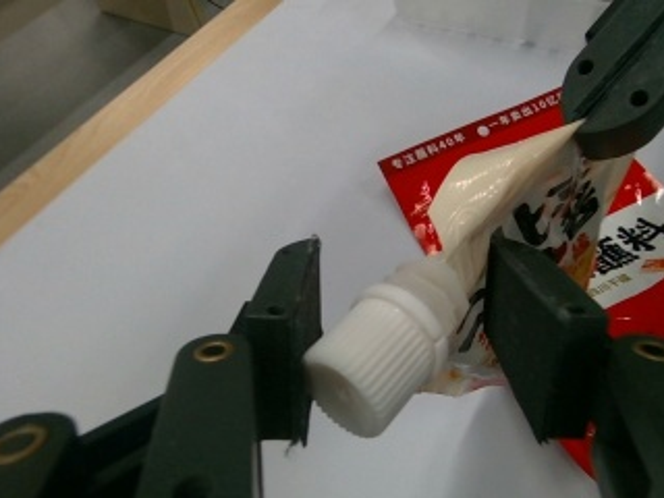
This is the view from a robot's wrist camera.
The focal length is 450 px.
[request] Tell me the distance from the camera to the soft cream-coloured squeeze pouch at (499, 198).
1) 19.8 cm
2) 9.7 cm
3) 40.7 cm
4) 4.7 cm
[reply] 2) 9.7 cm
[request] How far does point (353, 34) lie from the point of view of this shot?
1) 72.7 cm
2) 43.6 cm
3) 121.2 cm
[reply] 2) 43.6 cm
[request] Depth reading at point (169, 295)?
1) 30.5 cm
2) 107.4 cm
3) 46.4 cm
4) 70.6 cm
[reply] 1) 30.5 cm
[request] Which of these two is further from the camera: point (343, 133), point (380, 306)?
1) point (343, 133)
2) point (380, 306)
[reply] 1) point (343, 133)
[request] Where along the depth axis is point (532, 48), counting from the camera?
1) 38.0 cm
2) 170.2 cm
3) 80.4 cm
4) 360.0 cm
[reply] 1) 38.0 cm
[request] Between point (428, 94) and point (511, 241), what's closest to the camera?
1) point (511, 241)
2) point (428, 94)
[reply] 1) point (511, 241)
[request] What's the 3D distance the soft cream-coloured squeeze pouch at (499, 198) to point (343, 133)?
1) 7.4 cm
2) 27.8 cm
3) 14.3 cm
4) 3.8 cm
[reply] 2) 27.8 cm
